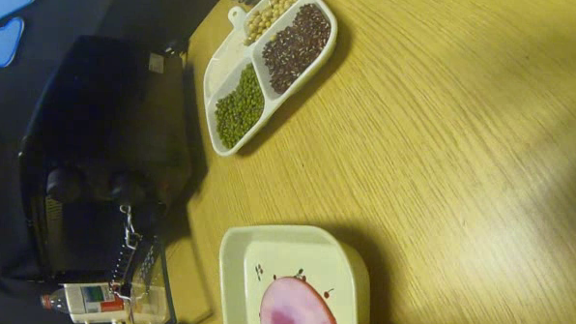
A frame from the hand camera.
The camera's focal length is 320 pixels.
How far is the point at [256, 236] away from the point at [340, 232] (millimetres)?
66 millimetres
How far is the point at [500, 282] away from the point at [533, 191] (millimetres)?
45 millimetres
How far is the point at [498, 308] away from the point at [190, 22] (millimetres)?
540 millimetres
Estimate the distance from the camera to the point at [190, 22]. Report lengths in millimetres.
442 millimetres
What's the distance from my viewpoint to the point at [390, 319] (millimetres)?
128 millimetres
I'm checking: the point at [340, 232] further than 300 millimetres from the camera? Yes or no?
no
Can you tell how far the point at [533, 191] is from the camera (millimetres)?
93 millimetres
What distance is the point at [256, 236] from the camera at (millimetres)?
204 millimetres
